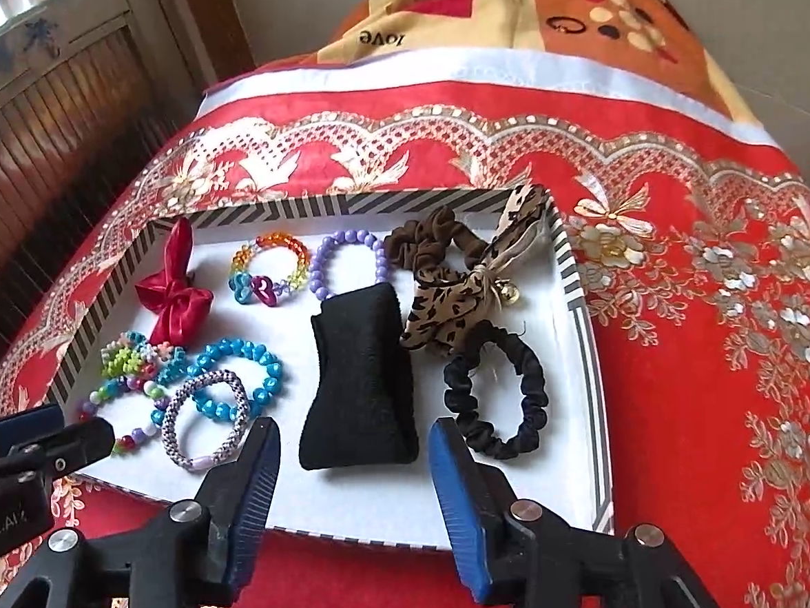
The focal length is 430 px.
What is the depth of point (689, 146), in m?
0.272
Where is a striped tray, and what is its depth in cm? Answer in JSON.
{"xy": [387, 503], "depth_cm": 19.5}
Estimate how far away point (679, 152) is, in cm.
27.5
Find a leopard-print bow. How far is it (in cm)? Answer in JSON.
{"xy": [452, 301], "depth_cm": 22.3}
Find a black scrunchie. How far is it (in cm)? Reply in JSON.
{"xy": [479, 435], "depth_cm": 19.6}
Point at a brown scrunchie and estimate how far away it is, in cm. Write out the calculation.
Position in the image: (418, 245)
Edges: (394, 264), (471, 231)
Size in the image = sqrt((471 - 394)^2 + (264 - 231)^2) = 84 px
Actual size: about 5.6 cm
Distance = focal length * actual size / size in the image = 430 * 5.6 / 84 = 28.7 cm
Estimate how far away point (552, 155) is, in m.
0.316
